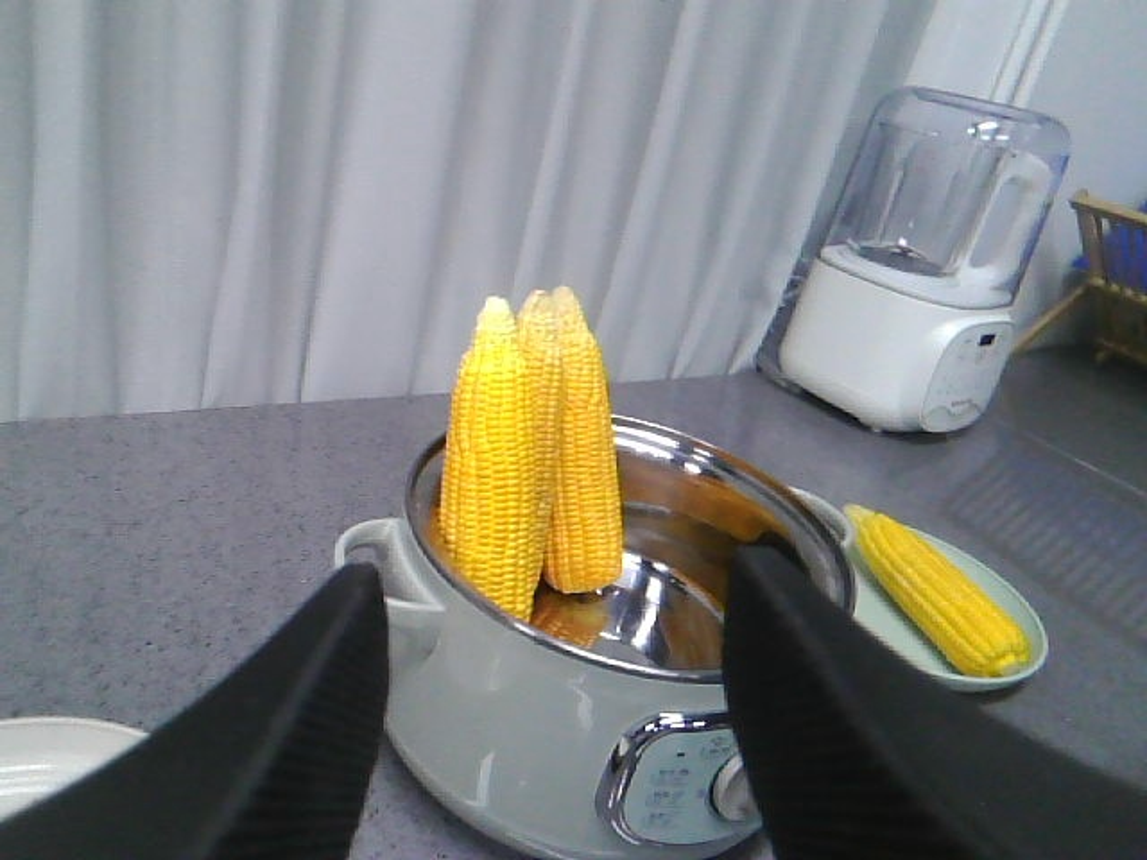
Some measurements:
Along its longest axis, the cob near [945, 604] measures 18.4 cm.
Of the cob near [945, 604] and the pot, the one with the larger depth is the cob.
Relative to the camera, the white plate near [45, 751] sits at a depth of 40.6 cm.
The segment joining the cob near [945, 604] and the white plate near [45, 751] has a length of 56.2 cm.
